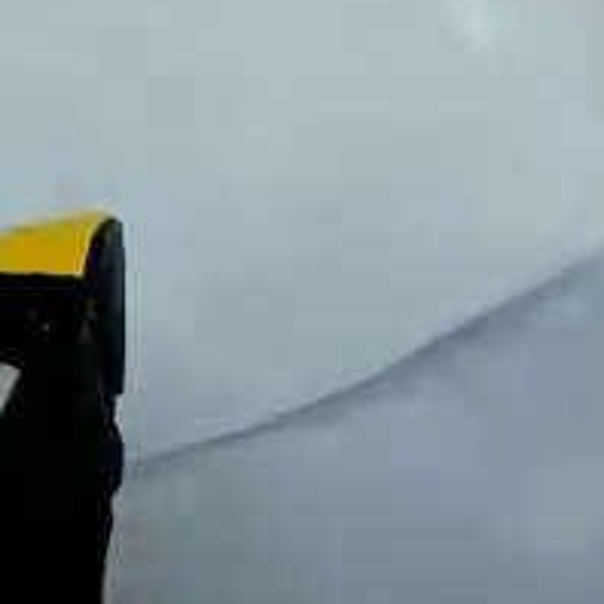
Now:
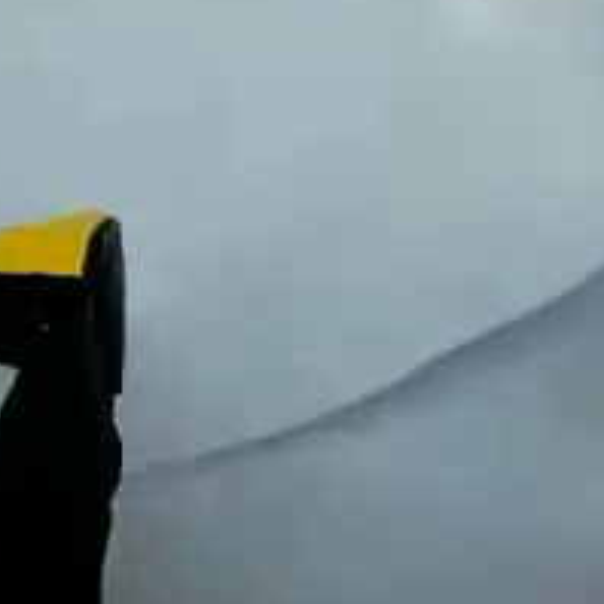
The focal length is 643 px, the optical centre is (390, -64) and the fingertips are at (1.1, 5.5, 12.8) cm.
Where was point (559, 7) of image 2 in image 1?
[563, 5]
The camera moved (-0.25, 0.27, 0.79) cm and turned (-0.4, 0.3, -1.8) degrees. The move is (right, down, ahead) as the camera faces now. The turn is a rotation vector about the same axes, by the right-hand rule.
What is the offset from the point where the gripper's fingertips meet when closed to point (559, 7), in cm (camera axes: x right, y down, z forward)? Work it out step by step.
In image 1: (563, 5)
Lens distortion: too large to triangulate
Depth ≈ 22.0 cm
Right of the camera = (x - centre x) × depth / focal length = (559 - 390) × 22.0 / 643 = 5.8 cm
Down from the camera = (y - centre y) × depth / focal length = (7 - (-64)) × 22.0 / 643 = 2.4 cm
Offset = (right, down, depth) - fingertips = (5.8, 2.4, 22.0) - (1.1, 5.5, 12.8) = (4.7, -3.1, 9.2) cm
Between the fingers? no
